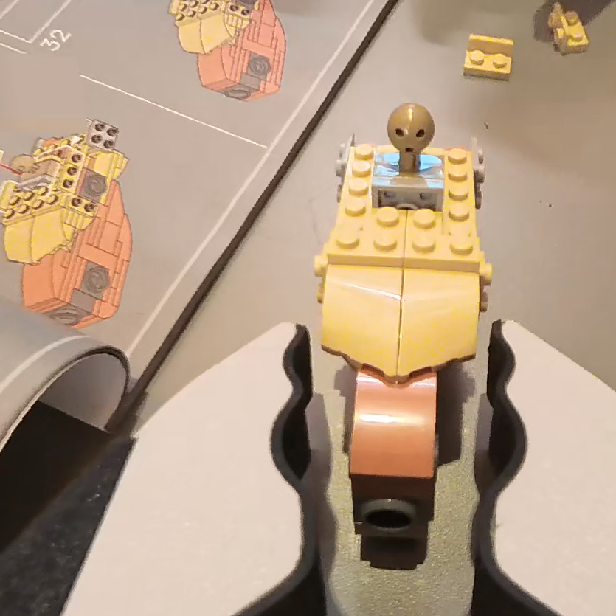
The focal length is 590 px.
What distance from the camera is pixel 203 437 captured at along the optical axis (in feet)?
0.309

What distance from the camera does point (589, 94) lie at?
206mm

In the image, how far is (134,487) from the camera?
3.36 inches

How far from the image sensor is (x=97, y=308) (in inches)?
7.21

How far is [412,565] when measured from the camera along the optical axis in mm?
141

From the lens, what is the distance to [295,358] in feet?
0.380

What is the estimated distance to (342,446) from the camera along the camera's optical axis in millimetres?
158

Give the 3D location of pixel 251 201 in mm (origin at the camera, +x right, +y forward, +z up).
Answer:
(-15, 196, 31)

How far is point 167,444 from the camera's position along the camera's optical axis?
93mm

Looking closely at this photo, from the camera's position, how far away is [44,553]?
76 mm
